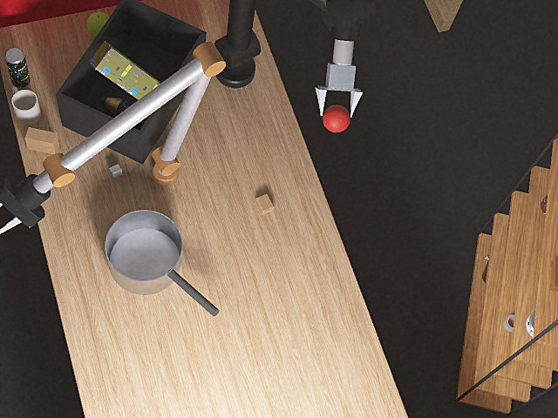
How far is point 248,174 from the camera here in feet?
8.656

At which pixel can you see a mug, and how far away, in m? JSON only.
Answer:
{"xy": [25, 106], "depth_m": 2.644}

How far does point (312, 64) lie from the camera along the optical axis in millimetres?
3566

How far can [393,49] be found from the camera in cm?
363.7

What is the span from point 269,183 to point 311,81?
39.40 inches

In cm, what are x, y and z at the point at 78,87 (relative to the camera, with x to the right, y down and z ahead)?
(-56.1, -34.1, 259.2)

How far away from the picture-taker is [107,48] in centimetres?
242.4

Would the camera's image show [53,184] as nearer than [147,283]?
Yes

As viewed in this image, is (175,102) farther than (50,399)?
No

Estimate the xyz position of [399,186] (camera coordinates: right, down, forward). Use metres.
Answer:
(0.442, -0.081, 3.387)

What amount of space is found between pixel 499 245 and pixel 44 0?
166.5 centimetres

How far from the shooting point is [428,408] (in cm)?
305.5

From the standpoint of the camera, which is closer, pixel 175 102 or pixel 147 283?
pixel 147 283

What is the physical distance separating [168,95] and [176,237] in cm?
45.2

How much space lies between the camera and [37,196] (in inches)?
87.41

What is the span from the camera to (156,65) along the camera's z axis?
2.750 meters

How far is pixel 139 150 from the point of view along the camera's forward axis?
2545 mm

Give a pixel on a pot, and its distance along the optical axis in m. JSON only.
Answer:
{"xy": [148, 255], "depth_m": 2.499}

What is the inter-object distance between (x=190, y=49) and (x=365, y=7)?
66.5cm
